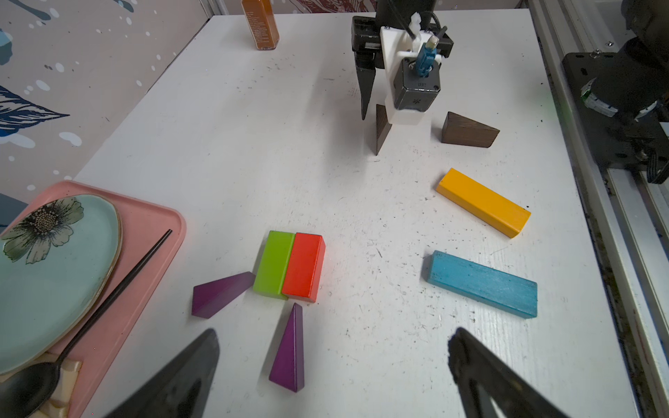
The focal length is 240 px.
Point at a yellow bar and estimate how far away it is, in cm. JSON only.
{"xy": [484, 202], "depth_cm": 25.7}
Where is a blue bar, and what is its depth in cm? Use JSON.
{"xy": [481, 284], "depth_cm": 21.9}
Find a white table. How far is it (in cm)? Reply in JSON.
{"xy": [252, 145], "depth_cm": 36.3}
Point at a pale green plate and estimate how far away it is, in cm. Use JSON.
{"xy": [55, 270], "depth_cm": 28.9}
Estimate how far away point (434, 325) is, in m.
0.221
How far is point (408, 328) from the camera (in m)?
0.223
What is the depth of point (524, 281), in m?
0.216
